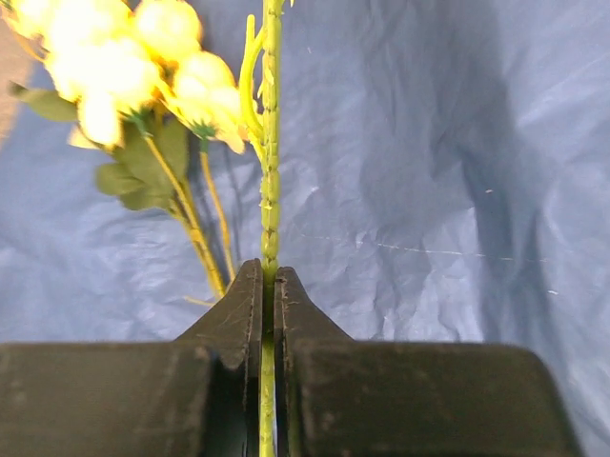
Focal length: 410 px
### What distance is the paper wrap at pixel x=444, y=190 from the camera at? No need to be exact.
Approx. 0.21 meters

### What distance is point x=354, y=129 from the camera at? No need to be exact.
Approx. 0.24 meters

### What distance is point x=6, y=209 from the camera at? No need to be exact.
Approx. 0.29 meters

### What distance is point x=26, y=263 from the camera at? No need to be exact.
Approx. 0.29 meters

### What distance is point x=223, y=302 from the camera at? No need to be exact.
Approx. 0.11 meters

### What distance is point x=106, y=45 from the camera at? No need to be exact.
Approx. 0.22 meters

